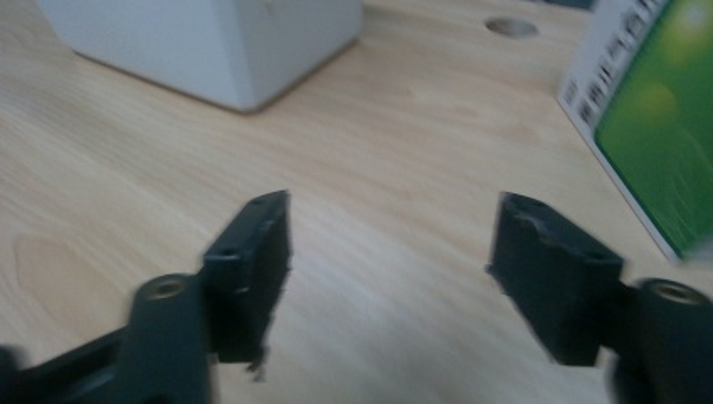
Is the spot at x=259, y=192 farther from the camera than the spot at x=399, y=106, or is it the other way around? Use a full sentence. Comparing the spot at x=259, y=192 with the spot at x=399, y=106, the object at greater depth is the spot at x=399, y=106.
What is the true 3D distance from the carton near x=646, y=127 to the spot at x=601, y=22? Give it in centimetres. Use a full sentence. distance from the carton near x=646, y=127 to the spot at x=601, y=22 is roughly 7.4 centimetres
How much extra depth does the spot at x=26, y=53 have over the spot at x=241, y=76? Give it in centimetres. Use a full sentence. Subtracting the depth of the spot at x=241, y=76 from that of the spot at x=26, y=53 gives 9.0 centimetres.
